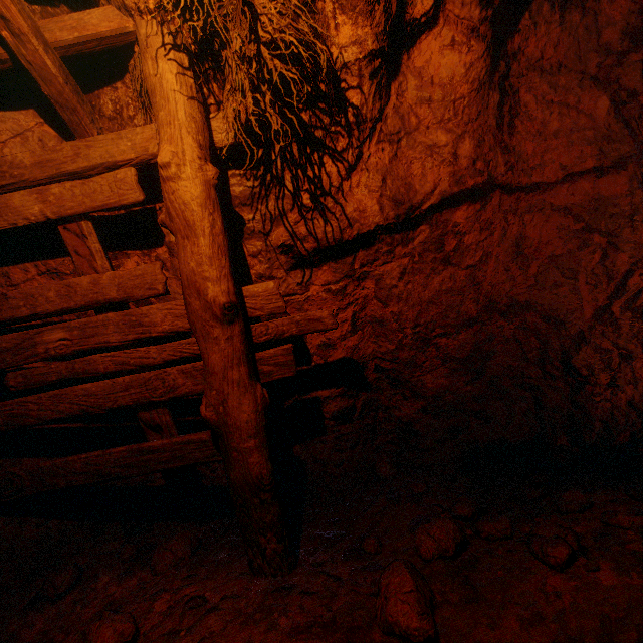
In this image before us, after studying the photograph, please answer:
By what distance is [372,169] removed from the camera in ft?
8.48

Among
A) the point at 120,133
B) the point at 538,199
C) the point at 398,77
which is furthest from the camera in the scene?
the point at 538,199

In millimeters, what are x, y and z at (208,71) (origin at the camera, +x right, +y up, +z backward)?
(-824, 1820, -2344)

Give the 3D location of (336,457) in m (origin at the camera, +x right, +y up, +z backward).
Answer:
(0.14, -1.34, -3.16)

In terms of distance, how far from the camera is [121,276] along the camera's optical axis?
2398mm

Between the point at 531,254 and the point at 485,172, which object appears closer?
the point at 485,172

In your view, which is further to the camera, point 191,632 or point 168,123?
point 168,123

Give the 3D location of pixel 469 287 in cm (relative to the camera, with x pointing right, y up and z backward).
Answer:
(134, 30, -290)

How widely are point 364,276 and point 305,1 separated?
1.92 metres

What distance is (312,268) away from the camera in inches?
111

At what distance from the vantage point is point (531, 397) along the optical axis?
128 inches

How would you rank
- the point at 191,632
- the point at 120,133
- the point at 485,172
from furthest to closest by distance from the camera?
1. the point at 485,172
2. the point at 120,133
3. the point at 191,632

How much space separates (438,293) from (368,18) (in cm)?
207

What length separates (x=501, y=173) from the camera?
110 inches

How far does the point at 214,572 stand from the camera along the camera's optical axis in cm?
236

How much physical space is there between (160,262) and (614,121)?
3900 millimetres

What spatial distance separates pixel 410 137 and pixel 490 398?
256 centimetres

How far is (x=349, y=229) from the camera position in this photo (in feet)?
8.86

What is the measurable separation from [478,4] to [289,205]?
188 centimetres

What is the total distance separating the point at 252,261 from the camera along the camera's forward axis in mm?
2770

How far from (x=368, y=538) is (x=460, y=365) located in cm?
169

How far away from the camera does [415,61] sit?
99.6 inches
